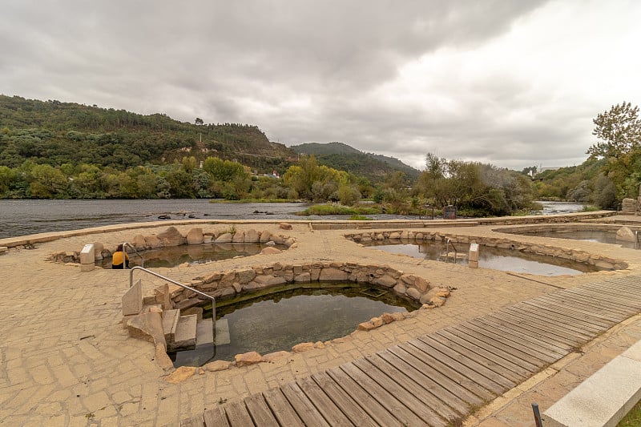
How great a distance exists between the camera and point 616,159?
23.1 meters

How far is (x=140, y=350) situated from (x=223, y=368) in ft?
3.91

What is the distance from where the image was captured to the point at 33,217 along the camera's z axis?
2427 centimetres

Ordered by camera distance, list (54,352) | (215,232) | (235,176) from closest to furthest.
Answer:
(54,352) < (215,232) < (235,176)

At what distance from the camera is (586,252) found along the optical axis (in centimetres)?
916

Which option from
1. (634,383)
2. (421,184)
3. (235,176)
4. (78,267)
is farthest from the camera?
(235,176)

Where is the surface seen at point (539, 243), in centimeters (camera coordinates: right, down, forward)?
(833, 113, 1073)

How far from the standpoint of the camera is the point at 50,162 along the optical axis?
5294cm

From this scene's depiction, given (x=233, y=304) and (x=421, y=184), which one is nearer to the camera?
(x=233, y=304)

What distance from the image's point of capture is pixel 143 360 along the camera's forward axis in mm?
3287

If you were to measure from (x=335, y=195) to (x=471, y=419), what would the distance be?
37841 millimetres

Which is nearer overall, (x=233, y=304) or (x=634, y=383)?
(x=634, y=383)

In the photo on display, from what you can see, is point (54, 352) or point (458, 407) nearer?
point (458, 407)

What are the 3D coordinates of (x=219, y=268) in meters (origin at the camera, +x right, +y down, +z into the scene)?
(-2.63, 1.45, 7.39)

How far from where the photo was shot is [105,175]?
4741 cm

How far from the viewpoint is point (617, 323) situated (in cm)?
383

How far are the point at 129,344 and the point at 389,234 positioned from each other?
36.5 ft

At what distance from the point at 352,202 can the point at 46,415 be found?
33.7m

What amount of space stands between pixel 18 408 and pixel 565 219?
23510mm

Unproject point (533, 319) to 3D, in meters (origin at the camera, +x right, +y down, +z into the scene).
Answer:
(3.02, 1.50, 4.00)

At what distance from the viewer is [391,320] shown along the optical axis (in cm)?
448

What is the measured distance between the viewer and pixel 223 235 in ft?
42.1

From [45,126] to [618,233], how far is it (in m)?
102
